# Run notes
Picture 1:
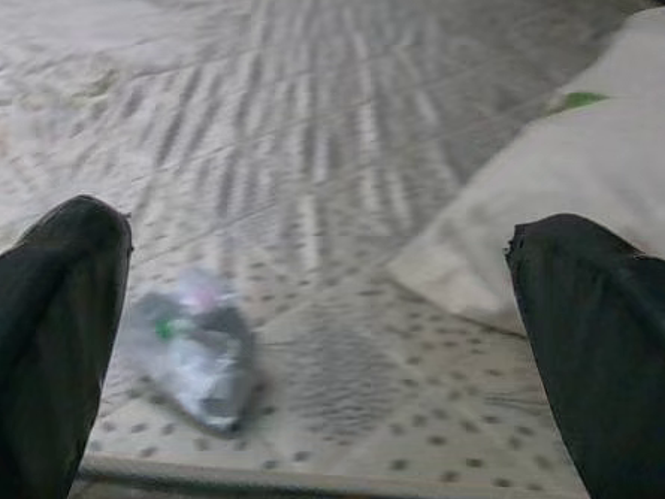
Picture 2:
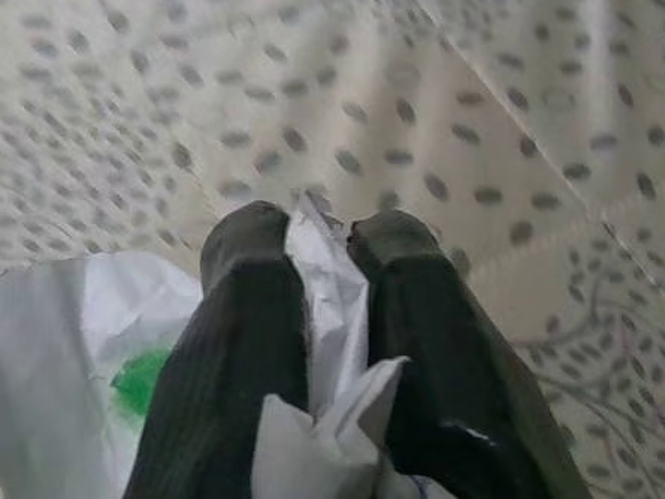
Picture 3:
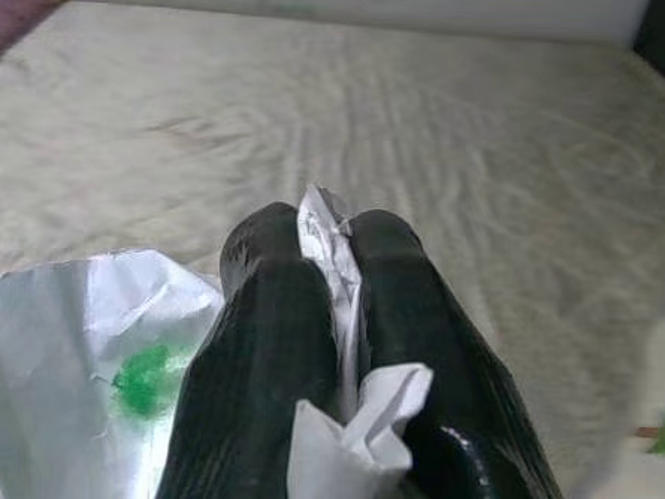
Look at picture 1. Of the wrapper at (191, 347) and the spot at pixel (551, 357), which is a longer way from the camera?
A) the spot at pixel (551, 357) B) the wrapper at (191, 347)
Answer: B) the wrapper at (191, 347)
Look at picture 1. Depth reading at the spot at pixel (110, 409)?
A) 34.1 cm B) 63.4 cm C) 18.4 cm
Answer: A) 34.1 cm
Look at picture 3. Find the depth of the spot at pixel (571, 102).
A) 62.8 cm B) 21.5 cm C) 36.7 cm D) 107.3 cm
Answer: D) 107.3 cm
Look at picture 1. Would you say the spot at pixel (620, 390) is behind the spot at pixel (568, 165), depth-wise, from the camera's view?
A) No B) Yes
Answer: A) No
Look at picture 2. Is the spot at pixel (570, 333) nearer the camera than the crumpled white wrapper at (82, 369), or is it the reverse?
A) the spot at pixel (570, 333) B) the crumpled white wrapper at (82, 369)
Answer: B) the crumpled white wrapper at (82, 369)
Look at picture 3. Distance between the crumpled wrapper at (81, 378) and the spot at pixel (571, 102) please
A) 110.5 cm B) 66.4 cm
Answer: A) 110.5 cm
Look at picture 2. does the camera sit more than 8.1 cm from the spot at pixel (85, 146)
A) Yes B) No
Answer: A) Yes
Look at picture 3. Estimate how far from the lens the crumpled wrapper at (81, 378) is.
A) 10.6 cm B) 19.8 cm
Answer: A) 10.6 cm
